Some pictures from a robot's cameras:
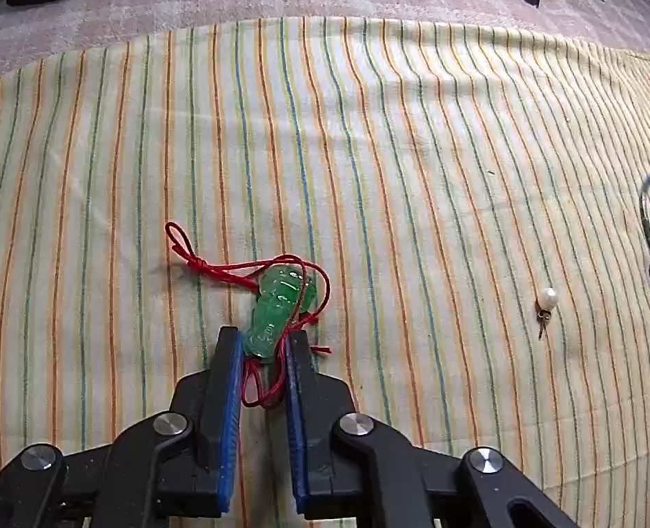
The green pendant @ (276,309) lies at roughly 12 cm from the camera.
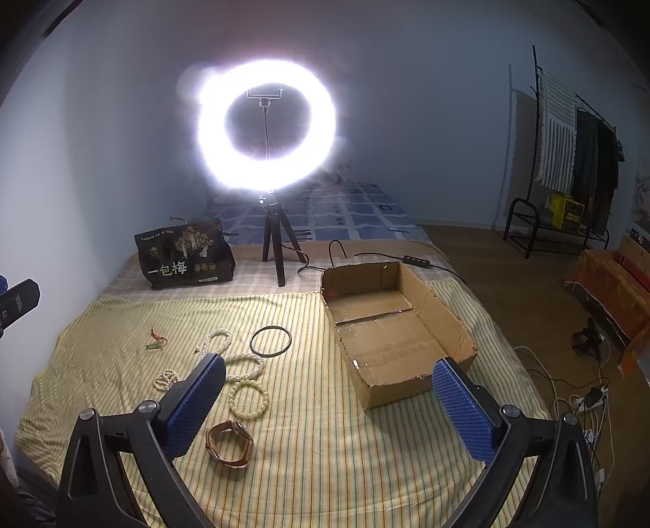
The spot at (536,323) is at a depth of 85 cm.
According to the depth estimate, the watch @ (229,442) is 24 cm from the camera.
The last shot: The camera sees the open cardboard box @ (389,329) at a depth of 40 cm.
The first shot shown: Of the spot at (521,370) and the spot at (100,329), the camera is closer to the spot at (100,329).
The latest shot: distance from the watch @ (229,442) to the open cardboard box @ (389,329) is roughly 30 cm
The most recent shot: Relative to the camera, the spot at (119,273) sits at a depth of 58 cm.
